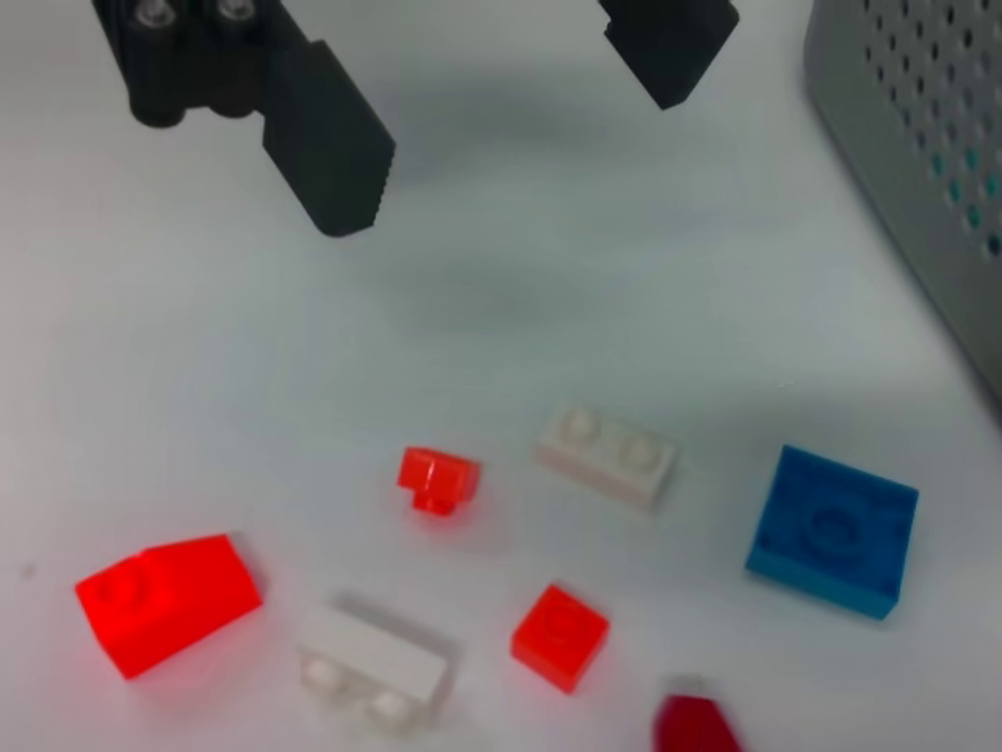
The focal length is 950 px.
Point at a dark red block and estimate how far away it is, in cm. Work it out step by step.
Position in the image: (692, 727)
Opposite edges: (653, 723), (728, 723)
Span in pixels = 728 - 653 = 75 px
Actual span ≈ 1.6 cm
Distance from the camera = focal length * actual span / span in pixels = 950 * 1.6 / 75 = 20.3 cm
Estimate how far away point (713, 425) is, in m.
0.243
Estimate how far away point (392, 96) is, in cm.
32.4
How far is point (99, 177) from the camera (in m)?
0.295
